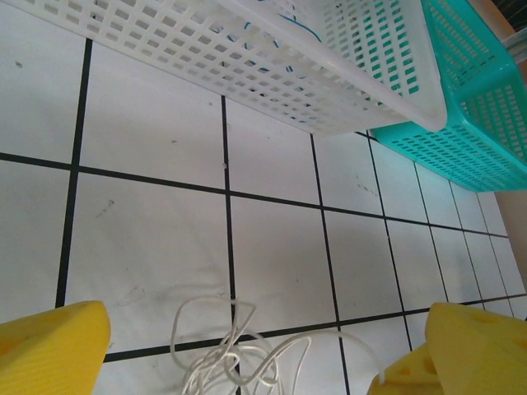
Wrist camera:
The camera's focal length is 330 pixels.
Q: Is it true that the teal basket at (478, 151) is anywhere but the left half of the image?
A: Yes.
Q: If this photo were flipped top-to-bottom, on which side would the white basket at (384, 32) appear, left or right?
A: Right.
Q: Would lifting the white basket at (384, 32) straight up in the picture leave it on the left side of the image?
A: No.
